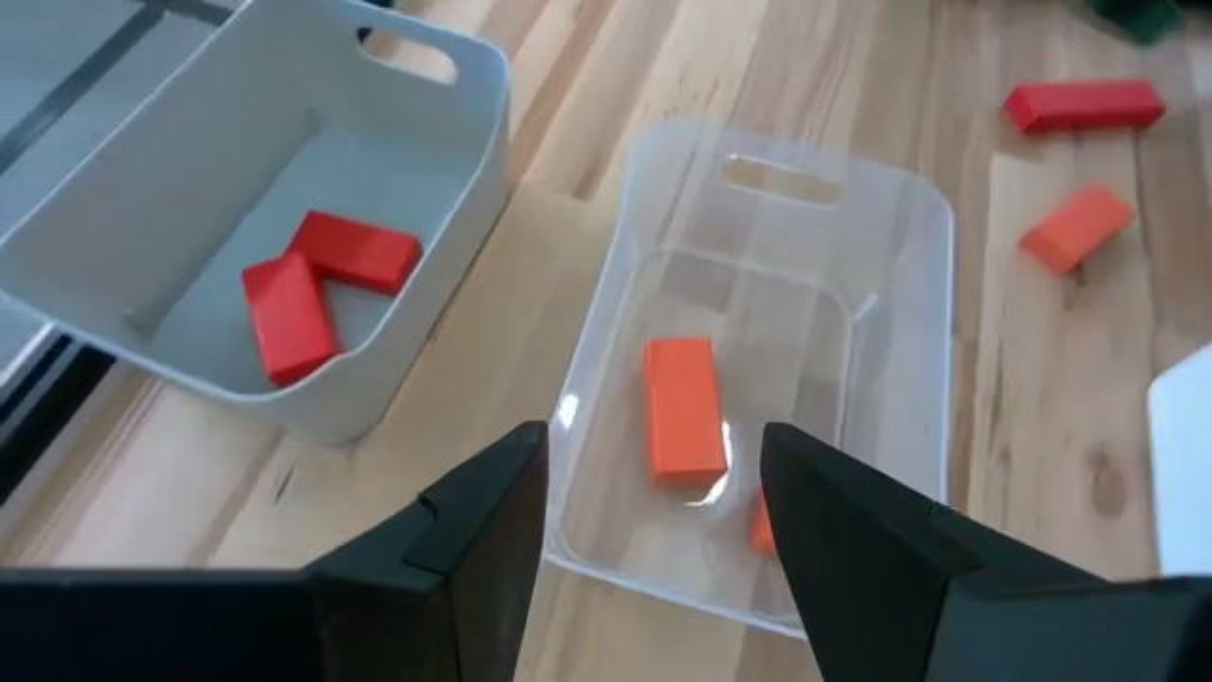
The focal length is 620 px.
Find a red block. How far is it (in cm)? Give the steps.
Location: (285, 292)
Opposite edges: (254, 329), (327, 307)
Span in pixels = √((327 − 254)² + (329 − 307)²) = 76 px
Physical span ≈ 3.2 cm
Distance = focal length × physical span / span in pixels = 620 × 3.2 / 76 = 26.1 cm
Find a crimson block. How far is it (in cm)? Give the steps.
Location: (1080, 105)
Opposite edges: (1006, 110), (1163, 102)
Span in pixels = √((1163 − 1006)² + (110 − 102)²) = 157 px
Physical span ≈ 9.7 cm
Distance = focal length × physical span / span in pixels = 620 × 9.7 / 157 = 38.3 cm
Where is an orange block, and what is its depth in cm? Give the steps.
Location: (678, 360)
Opposite edges: (648, 415), (720, 409)
Span in pixels = √((720 − 648)² + (415 − 409)²) = 72 px
Physical span ≈ 3.1 cm
Distance = focal length × physical span / span in pixels = 620 × 3.1 / 72 = 26.7 cm
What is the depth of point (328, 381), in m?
0.223
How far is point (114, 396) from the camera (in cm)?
28.6
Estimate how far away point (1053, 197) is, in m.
0.369
